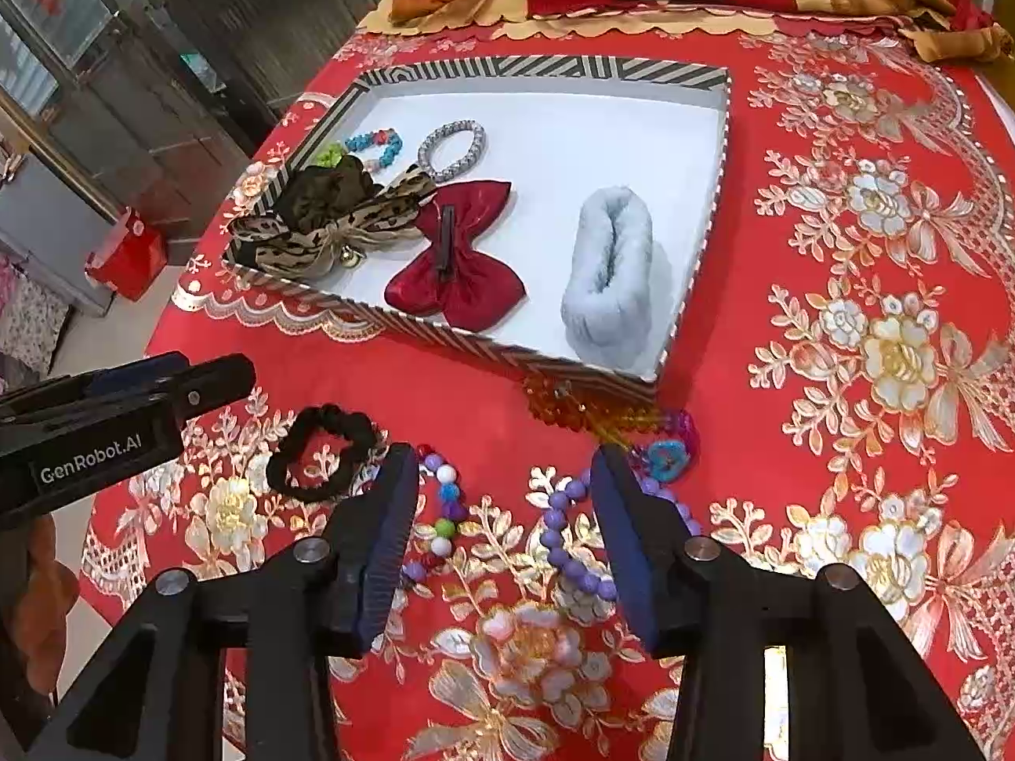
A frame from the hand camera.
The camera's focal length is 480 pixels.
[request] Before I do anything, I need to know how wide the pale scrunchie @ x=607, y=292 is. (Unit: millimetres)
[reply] 34 millimetres.
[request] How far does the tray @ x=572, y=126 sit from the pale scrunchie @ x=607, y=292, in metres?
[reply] 0.180 metres.
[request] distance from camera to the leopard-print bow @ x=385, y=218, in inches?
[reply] 12.3 inches.
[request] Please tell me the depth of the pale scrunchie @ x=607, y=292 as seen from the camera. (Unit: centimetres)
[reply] 19.8 centimetres.
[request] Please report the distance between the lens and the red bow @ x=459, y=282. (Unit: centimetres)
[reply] 26.8 centimetres.
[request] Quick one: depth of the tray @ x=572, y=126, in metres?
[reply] 0.320 metres.
